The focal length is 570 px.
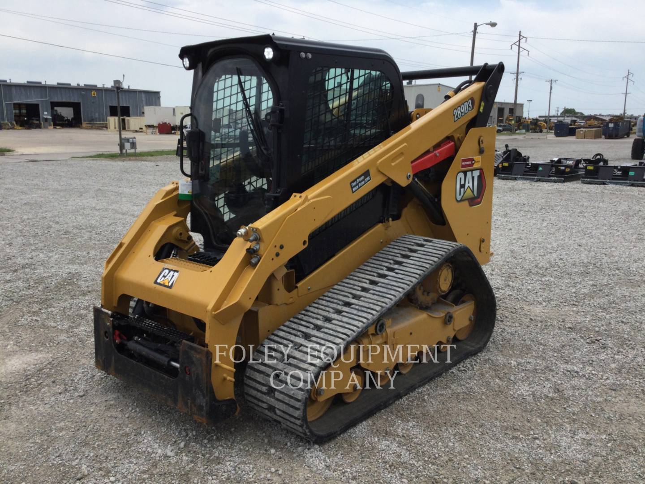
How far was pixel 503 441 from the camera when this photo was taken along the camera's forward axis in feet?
11.7

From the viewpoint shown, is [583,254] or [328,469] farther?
[583,254]

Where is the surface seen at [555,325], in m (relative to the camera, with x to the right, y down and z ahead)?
(2.27, 0.81, 5.55)

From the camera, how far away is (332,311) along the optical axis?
375 cm

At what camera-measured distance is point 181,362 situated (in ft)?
11.2

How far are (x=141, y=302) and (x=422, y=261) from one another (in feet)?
7.03

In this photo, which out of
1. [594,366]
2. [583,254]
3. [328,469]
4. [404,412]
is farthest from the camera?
[583,254]

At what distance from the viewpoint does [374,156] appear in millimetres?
4020

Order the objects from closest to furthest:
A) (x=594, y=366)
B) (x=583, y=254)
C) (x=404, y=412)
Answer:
(x=404, y=412), (x=594, y=366), (x=583, y=254)

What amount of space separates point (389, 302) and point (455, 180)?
5.14 ft

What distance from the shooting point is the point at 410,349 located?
426cm

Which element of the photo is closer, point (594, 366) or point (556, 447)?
point (556, 447)

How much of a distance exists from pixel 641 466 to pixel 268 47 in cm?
336

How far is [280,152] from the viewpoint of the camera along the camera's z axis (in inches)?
148

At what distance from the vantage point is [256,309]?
364 cm

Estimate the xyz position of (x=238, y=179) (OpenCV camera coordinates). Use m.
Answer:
(-0.62, -0.45, 4.17)

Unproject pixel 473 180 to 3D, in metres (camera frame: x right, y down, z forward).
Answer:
(1.33, -0.54, 5.02)

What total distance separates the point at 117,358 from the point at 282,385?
1.27 m

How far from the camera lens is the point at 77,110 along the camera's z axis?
58.1m

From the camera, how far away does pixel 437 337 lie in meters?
4.54

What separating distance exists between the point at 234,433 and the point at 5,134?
42.4 meters

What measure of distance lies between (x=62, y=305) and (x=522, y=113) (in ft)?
265

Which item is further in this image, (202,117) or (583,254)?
(583,254)
